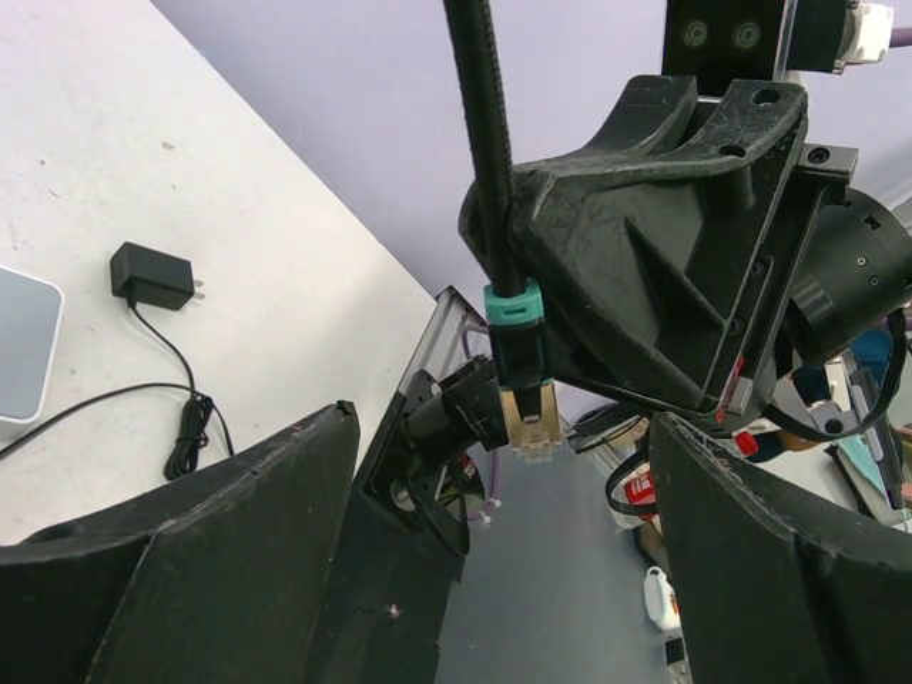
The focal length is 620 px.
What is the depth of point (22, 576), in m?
0.052
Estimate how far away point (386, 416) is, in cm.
61.8
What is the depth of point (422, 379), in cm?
69.2
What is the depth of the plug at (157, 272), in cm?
45.3
